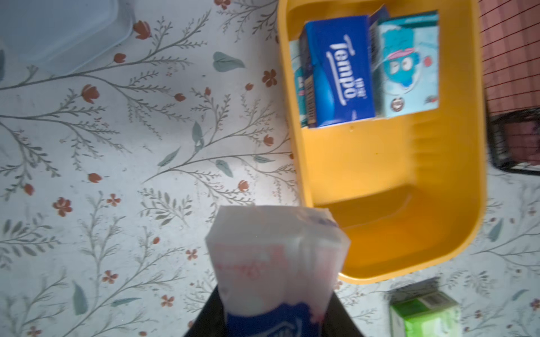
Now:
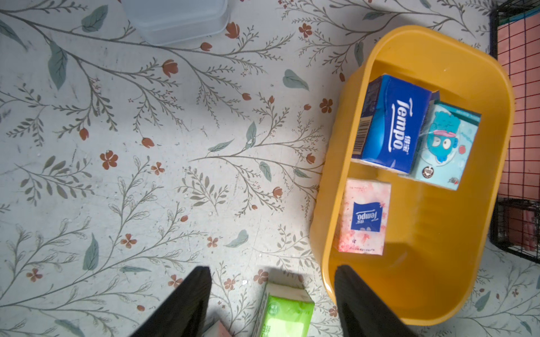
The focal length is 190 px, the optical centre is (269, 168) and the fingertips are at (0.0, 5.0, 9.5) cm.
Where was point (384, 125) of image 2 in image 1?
[327, 79]
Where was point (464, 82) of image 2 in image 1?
out of view
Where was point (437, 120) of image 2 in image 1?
[387, 42]
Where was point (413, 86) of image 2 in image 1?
[344, 20]
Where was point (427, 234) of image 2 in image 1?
[426, 164]
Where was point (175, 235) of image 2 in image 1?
[153, 258]
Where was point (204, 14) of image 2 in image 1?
[96, 23]
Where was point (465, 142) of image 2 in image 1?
[428, 52]
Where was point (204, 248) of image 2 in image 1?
[185, 263]
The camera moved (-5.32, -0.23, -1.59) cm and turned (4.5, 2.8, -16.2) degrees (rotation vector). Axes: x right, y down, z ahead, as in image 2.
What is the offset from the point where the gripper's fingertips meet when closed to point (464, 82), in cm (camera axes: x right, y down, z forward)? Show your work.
Match in image 1: out of view, so can't triangulate
Depth by eye: about 19.6 cm
Right of the camera: about 20.2 cm
Down from the camera: about -8.4 cm
Offset = (right, down, depth) - fingertips = (20.2, -8.4, 19.6) - (0.0, 5.0, 9.5) = (20.2, -13.4, 10.1) cm
Between the fingers? no
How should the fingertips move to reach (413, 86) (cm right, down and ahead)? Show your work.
Match in image 1: (344, 20)
Lens distortion: small
With the camera's turn undone = (344, 20) rotated by (-4.5, -2.8, 16.2) degrees = (363, 68)
Shift in x = 363 - 413 = -50 px
Pixels from centre = 363 - 269 = 94 px
Depth = (focal length * move right - pixels from centre * move ahead) / shift = (190 * (-5.32) - 94 * (-1.59)) / (-50) = (-1010.8 - (-149.46)) / (-50) = -861.34 / (-50) = 17.2 cm
Right of the camera: about 13.1 cm
Down from the camera: about -7.0 cm
Offset = (right, down, depth) - fingertips = (13.1, -7.0, 17.2) - (0.0, 5.0, 9.5) = (13.1, -12.0, 7.7) cm
Between the fingers? no
